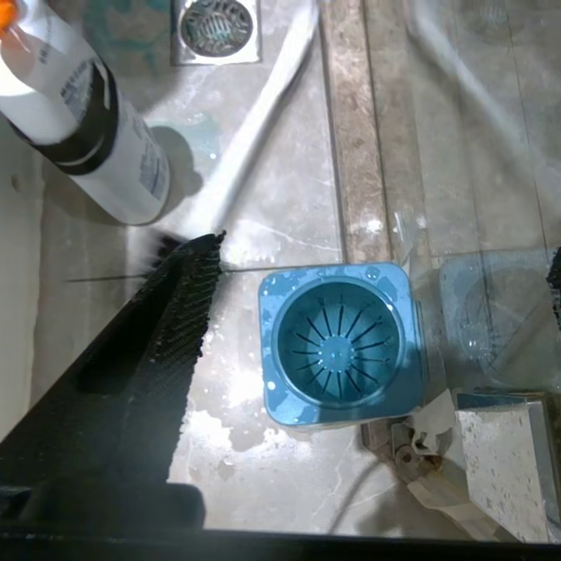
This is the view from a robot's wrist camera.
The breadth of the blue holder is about 10.1 centimetres.
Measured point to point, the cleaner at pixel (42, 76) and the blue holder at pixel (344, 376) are 26.7 centimetres apart.
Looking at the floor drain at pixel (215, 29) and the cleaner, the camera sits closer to the cleaner.
